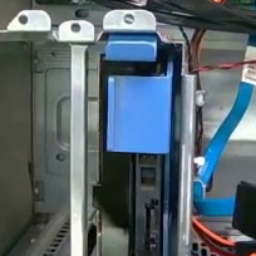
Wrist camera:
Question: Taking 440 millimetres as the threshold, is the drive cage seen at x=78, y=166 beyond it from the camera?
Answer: nope

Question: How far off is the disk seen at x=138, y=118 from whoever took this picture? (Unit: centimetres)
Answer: 16.9 centimetres

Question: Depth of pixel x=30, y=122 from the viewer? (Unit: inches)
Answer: 12.9 inches

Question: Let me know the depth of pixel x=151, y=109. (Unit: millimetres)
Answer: 169 millimetres

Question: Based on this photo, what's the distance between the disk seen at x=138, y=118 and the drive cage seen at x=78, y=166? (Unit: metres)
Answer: 0.029 metres

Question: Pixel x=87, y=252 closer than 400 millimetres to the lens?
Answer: yep

